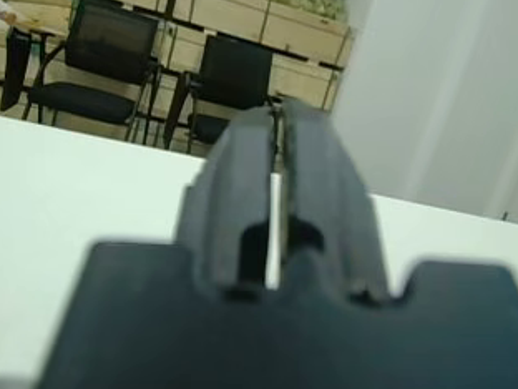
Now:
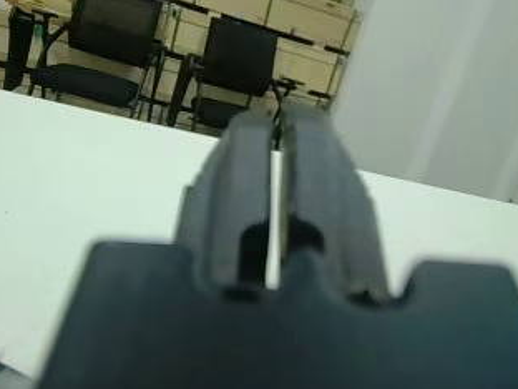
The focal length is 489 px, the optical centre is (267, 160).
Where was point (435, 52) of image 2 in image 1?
[429, 67]
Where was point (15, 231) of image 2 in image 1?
[13, 263]
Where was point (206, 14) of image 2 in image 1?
[202, 31]
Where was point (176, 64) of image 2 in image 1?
[173, 81]
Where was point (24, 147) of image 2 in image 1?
[21, 175]
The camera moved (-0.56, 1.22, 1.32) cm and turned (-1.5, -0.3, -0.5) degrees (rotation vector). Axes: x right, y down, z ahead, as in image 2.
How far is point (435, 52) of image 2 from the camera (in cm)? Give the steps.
In image 1: (429, 67)
Lens distortion: small
Corrected for the turn = (429, 67) rotated by (1.5, 0.3, 0.5) degrees = (434, 55)
Disparity in y = 55 - 52 = 3 px, too small to triangulate
Depth ≈ 273.5 cm
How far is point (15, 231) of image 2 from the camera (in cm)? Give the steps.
In image 1: (13, 263)
Lens distortion: small
Corrected for the turn = (13, 263) rotated by (1.5, 0.3, 0.5) degrees = (17, 247)
Disparity in y = 247 - 231 = 16 px
Pixels from centre = 247 - 160 = 87 px
Depth = (focal length * move down - pixels from centre * move ahead) / disparity = (489 * 1.22 - 87 * 1.32) / 16 = (596.58 - 114.84) / 16 = 481.74 / 16 = 30.1 cm
